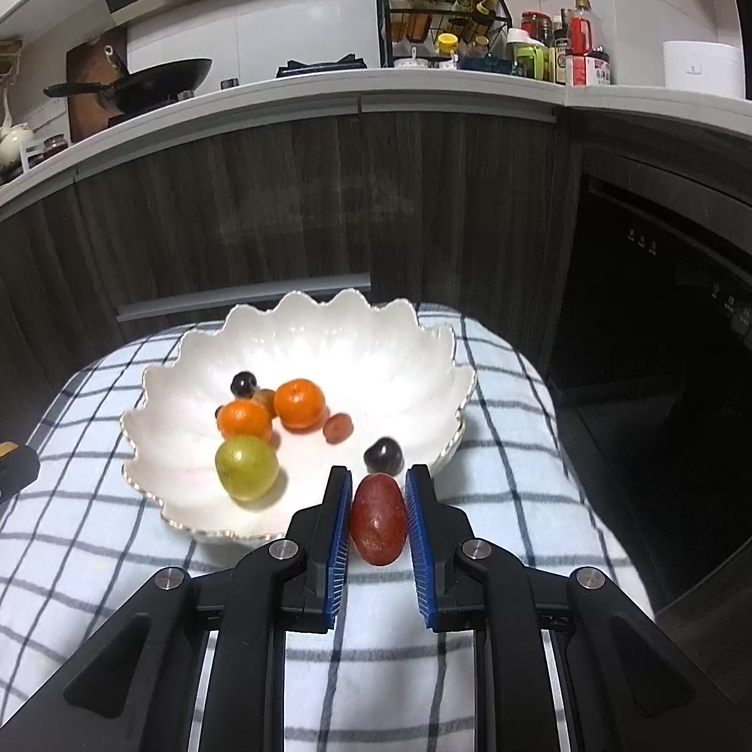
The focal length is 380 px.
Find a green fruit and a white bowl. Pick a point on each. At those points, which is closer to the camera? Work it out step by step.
Green fruit: at (247, 466), depth ≈ 24.7 cm
White bowl: at (381, 368), depth ≈ 36.8 cm
Compare the depths: 24.7 < 36.8
Closer to the camera: green fruit
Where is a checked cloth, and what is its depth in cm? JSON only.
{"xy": [378, 683], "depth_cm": 16.2}
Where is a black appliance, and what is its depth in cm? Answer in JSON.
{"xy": [700, 382], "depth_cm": 36.1}
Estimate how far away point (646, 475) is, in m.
0.492
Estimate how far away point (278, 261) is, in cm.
69.1
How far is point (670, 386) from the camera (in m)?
0.428
